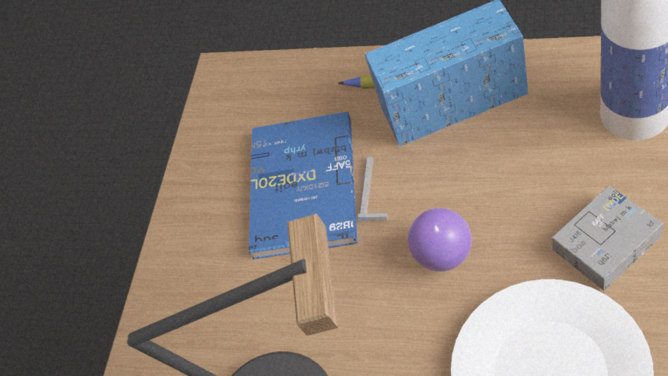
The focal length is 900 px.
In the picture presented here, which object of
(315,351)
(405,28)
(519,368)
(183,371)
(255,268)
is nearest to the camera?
(183,371)

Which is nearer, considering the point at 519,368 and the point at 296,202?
the point at 519,368

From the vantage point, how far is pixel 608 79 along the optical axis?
3.068ft

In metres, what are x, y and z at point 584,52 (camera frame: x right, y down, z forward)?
(0.300, -0.162, 1.073)

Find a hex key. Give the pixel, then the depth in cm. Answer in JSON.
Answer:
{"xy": [365, 195], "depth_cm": 102.5}

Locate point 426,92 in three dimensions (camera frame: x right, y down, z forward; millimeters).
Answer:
(103, -107, 1000)

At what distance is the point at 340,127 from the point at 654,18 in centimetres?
38.8

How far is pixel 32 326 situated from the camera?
6.771 feet

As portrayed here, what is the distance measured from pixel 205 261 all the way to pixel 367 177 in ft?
0.69

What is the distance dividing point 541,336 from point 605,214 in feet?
0.47

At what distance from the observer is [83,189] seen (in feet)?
7.40

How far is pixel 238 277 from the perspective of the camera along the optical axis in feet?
3.33

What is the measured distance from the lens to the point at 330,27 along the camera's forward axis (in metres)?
2.36

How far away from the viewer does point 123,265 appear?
6.879ft

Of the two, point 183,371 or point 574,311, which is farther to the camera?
point 574,311

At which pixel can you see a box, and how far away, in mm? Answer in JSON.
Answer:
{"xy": [449, 71], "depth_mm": 986}

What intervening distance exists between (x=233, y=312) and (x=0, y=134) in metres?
1.67

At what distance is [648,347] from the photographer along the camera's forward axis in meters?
0.84

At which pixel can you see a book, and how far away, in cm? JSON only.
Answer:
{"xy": [301, 181], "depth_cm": 104.8}

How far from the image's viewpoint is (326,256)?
0.69 meters
